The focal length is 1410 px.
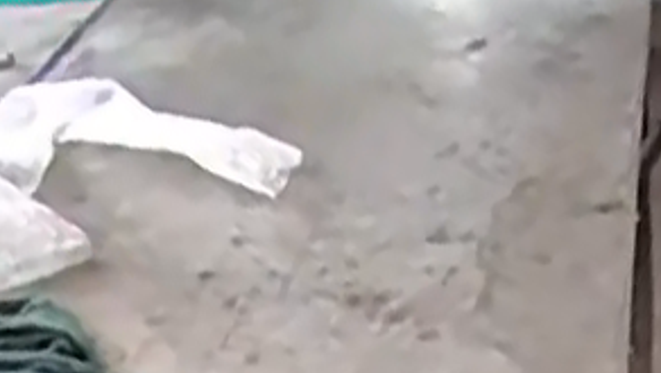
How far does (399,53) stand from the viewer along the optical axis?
124.1 centimetres

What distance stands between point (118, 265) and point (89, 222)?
0.05m

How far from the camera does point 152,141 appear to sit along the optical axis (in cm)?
113.4

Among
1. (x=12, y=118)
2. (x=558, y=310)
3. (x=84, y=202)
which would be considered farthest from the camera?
(x=12, y=118)

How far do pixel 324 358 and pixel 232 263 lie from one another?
0.14 metres

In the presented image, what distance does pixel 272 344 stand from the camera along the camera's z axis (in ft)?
2.86

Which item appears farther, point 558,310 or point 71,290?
point 71,290

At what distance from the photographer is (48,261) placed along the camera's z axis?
0.98m

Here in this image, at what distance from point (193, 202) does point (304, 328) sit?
0.21m

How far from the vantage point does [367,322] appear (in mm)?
880

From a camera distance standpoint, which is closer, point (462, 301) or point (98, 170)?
point (462, 301)

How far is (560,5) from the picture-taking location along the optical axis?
1.36m

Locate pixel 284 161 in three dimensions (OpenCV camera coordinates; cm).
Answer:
(-3.4, -1.8, 105.9)

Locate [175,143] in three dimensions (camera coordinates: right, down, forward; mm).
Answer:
(-120, -33, 1105)

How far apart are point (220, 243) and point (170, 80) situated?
0.30 meters

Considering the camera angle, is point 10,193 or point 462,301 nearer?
point 462,301

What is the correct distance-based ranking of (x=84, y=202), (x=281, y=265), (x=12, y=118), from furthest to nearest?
1. (x=12, y=118)
2. (x=84, y=202)
3. (x=281, y=265)

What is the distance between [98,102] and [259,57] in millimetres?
144

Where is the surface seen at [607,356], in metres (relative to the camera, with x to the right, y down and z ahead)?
(0.167, 0.102, 0.840)

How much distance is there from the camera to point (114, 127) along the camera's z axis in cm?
118.1

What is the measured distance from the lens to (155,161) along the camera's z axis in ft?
3.67

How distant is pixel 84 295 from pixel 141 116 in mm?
253

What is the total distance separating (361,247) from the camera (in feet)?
3.18
